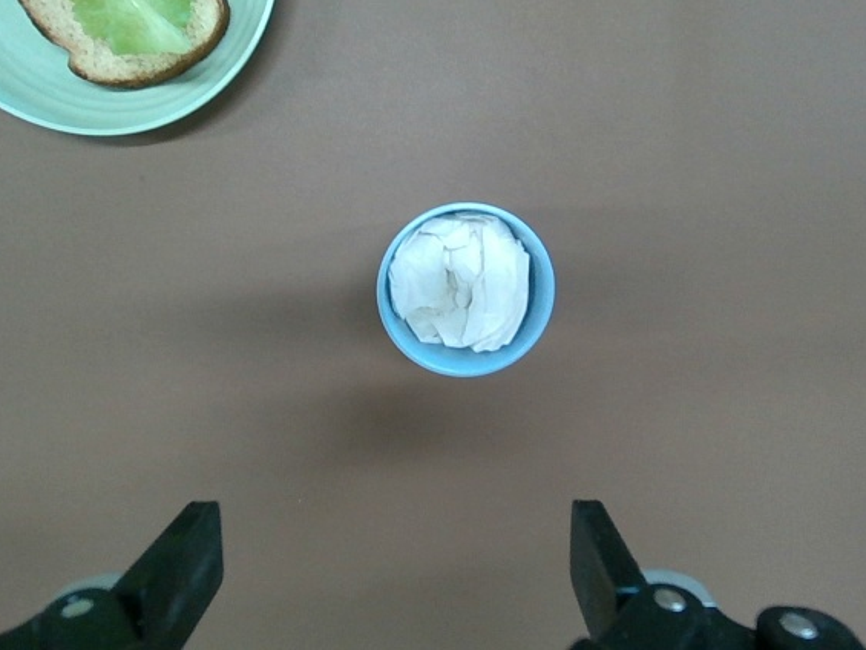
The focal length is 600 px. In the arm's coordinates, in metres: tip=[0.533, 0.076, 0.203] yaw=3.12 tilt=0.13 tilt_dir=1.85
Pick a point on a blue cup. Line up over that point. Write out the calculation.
Blue cup: at (452, 362)
Going straight down, the gripper lands at: (406, 318)
Gap right in the picture ≈ 0.023 m
Gap up in the picture ≈ 0.001 m
Picture right, in the arm's axes = (cos(yaw), sin(yaw)) = (cos(3.12), sin(3.12)) = (-1.000, 0.022)
Picture up, in the arm's axes = (-sin(yaw), cos(yaw)) = (-0.022, -1.000)
Move = gap right × picture right + gap up × picture up = 0.023 × (-1.000, 0.022) + 0.001 × (-0.022, -1.000) = (-0.023, 0.000) m
New position = tip + move = (0.533, 0.076) + (-0.023, 0.000) = (0.510, 0.076) m
Length of the move = √((-0.023)² + 0.000²) = 0.023 m
Lined up already (within 0.02 m)? 0.023 ≥ 0.02, so no
